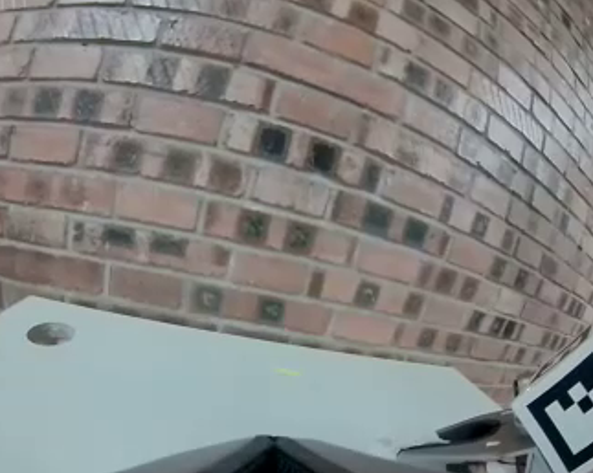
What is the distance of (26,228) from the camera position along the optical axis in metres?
0.308

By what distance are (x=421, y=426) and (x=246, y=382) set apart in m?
0.233

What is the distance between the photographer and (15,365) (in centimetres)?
17.2

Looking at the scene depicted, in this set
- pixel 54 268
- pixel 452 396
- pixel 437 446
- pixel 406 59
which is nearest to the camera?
pixel 437 446

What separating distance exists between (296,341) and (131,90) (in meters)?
0.450

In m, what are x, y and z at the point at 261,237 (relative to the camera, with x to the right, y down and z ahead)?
(-0.050, 0.001, 0.399)

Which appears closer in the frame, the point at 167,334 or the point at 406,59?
the point at 167,334

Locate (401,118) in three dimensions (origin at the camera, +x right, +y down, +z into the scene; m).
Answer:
(0.163, -0.190, 0.429)

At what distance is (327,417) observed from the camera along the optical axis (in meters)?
0.262

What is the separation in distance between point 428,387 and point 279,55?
22.06 inches

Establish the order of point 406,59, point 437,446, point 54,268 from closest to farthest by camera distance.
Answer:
point 437,446 < point 54,268 < point 406,59

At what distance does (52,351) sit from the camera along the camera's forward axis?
21.6cm

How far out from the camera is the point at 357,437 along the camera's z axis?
0.786 ft

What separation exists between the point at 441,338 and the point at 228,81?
0.584 m

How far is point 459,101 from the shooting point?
45.3 centimetres

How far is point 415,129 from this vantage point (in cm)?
43.7

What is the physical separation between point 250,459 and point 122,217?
1.223 feet

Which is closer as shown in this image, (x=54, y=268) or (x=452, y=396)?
(x=54, y=268)

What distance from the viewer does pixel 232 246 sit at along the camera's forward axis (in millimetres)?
390

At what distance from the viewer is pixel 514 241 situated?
20.72 inches

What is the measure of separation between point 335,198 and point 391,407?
0.306 meters

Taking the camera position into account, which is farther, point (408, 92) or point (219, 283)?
point (408, 92)

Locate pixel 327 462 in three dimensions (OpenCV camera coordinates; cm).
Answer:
(1.2, 7.0, 6.8)
